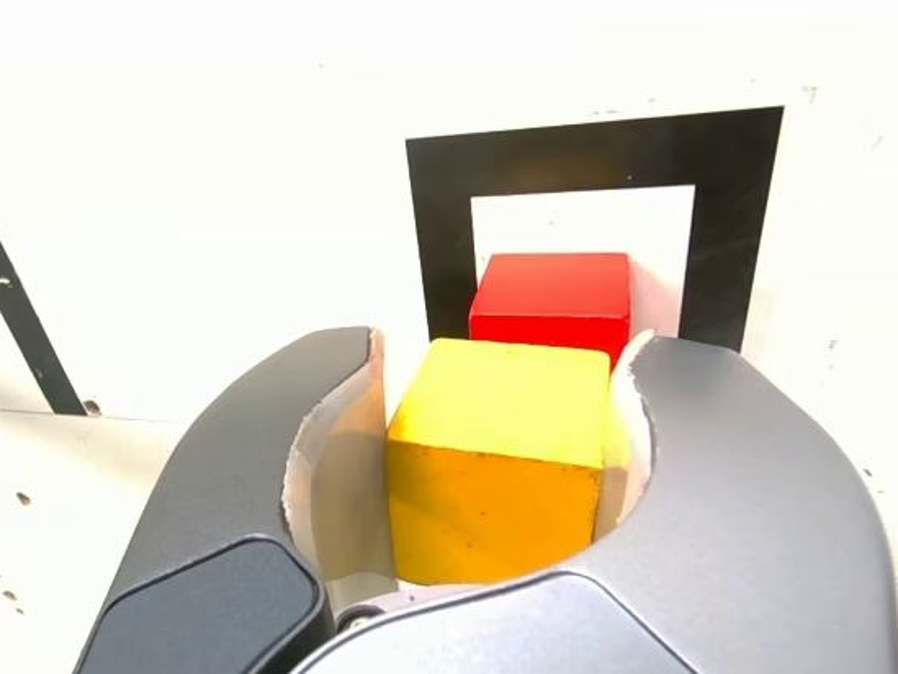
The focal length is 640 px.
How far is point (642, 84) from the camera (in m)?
0.162
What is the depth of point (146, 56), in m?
0.194
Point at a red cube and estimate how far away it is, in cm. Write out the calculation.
Location: (537, 298)
Edge pixels: (471, 310), (628, 310)
Apparent span = 628 - 471 = 157 px
Physical span ~ 3.8 cm
Distance = focal length * physical span / apparent span = 640 * 3.8 / 157 = 15.5 cm
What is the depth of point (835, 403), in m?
0.195
